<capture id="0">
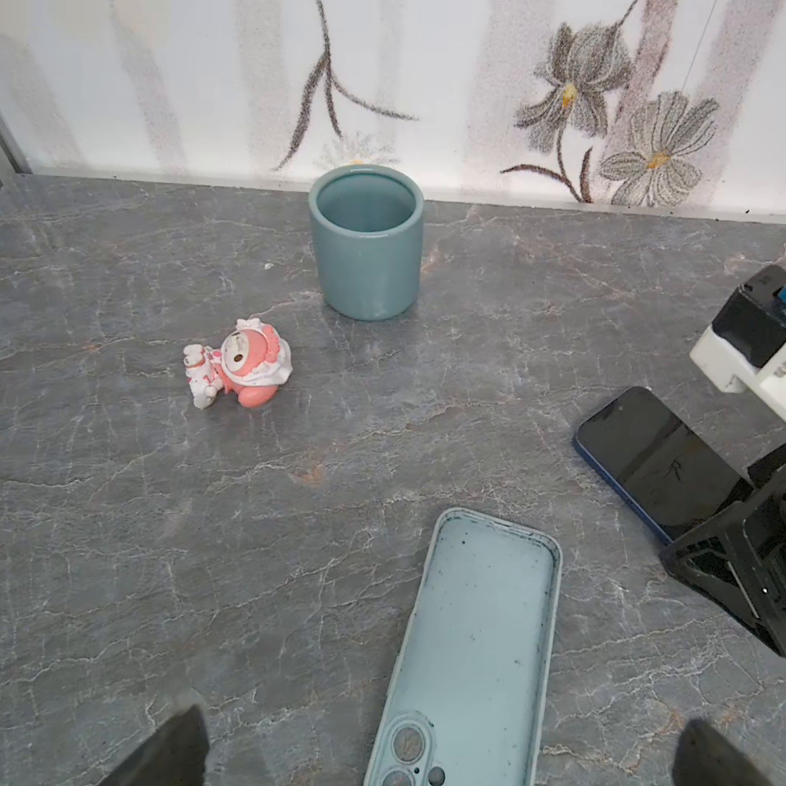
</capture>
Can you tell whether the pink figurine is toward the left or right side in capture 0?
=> Left.
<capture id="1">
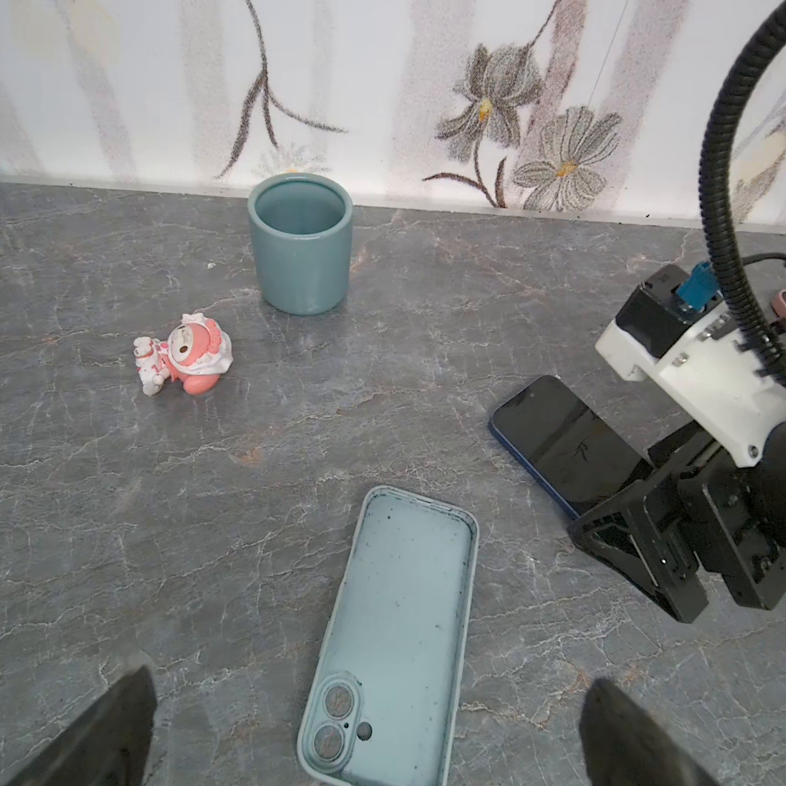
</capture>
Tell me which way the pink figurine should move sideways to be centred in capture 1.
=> Right.
